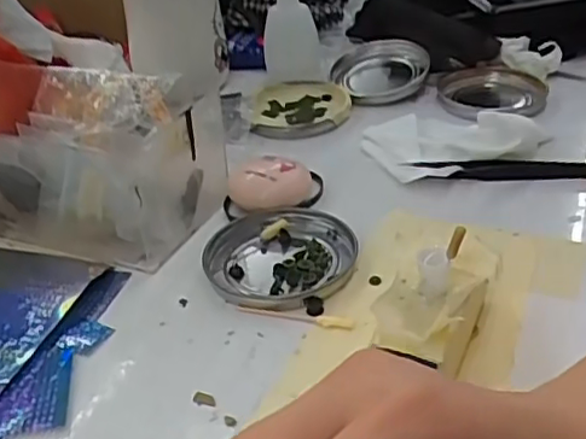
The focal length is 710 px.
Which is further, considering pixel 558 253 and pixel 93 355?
pixel 558 253

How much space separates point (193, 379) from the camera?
312 mm

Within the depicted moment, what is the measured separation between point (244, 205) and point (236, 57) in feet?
0.801

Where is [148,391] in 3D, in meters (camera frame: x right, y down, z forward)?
(-0.062, 0.074, 0.308)

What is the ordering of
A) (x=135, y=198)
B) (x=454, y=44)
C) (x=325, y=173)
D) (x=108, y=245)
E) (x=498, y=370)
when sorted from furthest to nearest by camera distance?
(x=454, y=44)
(x=325, y=173)
(x=108, y=245)
(x=135, y=198)
(x=498, y=370)

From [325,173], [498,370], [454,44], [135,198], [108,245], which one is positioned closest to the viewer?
[498,370]

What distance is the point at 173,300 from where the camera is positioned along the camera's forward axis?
0.356 m

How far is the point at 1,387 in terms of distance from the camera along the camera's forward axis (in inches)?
12.37

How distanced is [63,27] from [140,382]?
16.94 inches

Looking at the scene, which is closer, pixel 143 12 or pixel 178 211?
pixel 178 211

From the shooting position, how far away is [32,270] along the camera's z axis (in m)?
0.393

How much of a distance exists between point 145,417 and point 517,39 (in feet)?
1.395

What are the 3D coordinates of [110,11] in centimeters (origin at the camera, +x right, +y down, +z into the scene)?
(-15.6, -17.8, 61.3)

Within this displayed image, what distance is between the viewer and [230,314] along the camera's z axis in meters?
0.346

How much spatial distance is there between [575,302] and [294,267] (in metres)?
0.139

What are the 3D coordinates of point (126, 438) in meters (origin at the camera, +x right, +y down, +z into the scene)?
(-0.067, 0.088, 0.288)

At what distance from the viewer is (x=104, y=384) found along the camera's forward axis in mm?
314

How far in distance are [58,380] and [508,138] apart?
285mm

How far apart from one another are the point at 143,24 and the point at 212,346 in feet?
0.976

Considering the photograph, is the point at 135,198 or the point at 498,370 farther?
the point at 135,198

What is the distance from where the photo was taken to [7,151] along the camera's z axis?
37.8 centimetres

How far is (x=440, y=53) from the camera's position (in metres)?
0.552

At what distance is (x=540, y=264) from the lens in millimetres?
361
